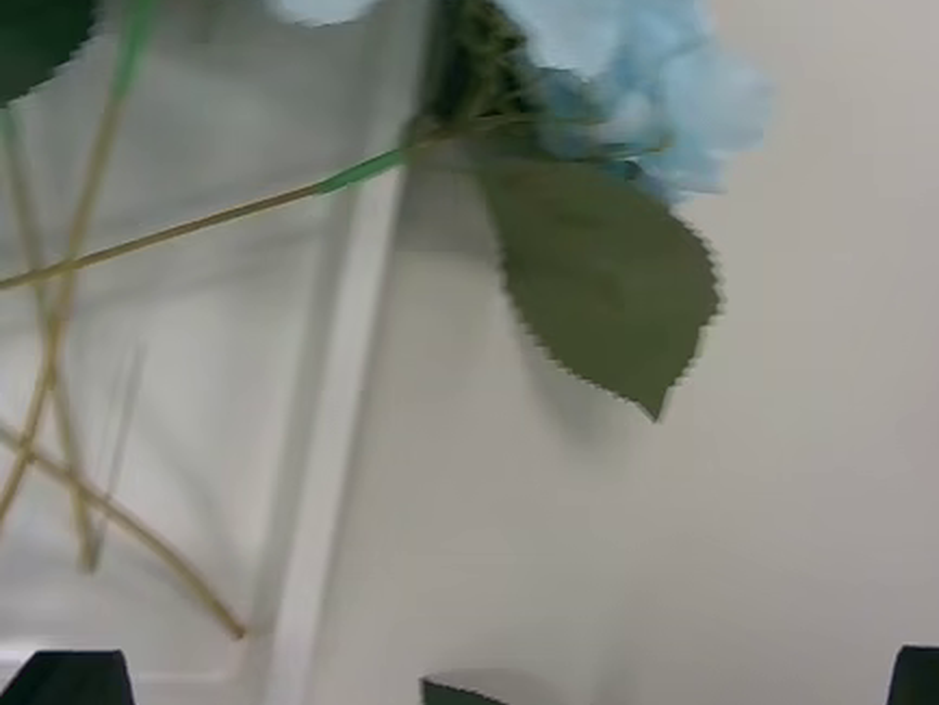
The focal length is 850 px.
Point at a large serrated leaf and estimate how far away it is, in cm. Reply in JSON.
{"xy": [601, 278], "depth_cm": 30.9}
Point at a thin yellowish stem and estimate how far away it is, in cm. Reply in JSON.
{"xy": [185, 571], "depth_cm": 27.9}
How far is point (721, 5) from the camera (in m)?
0.380
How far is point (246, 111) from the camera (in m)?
0.289
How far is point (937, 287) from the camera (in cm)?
42.7
